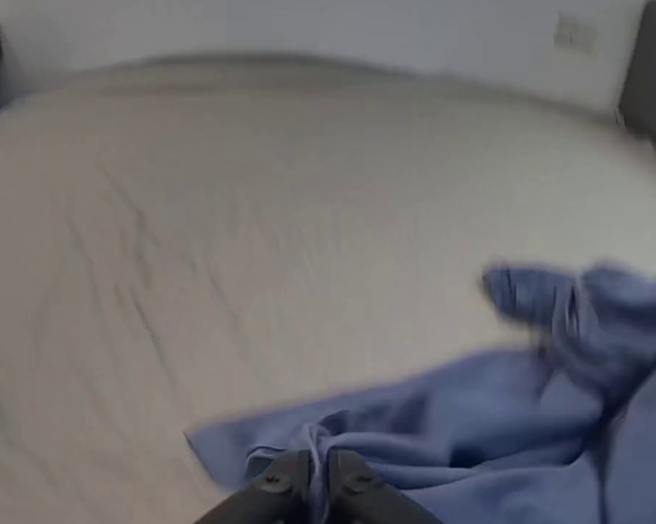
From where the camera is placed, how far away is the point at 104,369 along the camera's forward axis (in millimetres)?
300

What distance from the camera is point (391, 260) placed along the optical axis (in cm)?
44.4

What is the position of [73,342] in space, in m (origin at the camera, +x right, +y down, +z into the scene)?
(-0.226, 0.070, 0.315)

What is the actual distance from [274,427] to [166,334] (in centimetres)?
13.3

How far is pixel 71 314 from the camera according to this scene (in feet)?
1.114

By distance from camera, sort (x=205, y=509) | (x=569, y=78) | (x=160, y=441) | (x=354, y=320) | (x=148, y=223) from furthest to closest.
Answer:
(x=569, y=78) → (x=148, y=223) → (x=354, y=320) → (x=160, y=441) → (x=205, y=509)

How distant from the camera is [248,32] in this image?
114.4 centimetres

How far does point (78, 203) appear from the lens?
19.26 inches

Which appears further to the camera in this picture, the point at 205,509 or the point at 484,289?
the point at 484,289

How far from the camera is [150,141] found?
0.654m

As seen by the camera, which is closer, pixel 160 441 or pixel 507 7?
pixel 160 441

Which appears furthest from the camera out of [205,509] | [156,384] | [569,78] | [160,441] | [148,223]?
[569,78]

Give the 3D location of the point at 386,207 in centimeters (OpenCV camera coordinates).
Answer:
(7.7, -7.1, 53.1)

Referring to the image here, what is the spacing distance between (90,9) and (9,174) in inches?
33.67

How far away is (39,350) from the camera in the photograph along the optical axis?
0.303 metres

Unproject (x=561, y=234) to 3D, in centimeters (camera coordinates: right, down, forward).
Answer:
(33.1, -4.1, 52.7)

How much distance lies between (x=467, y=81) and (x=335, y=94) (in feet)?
1.838

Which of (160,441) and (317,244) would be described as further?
(317,244)

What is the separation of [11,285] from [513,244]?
0.595m

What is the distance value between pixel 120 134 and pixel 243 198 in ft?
1.166

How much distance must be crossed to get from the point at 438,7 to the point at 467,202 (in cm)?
90.8

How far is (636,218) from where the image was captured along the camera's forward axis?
1.986 ft

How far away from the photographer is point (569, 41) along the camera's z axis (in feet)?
3.773
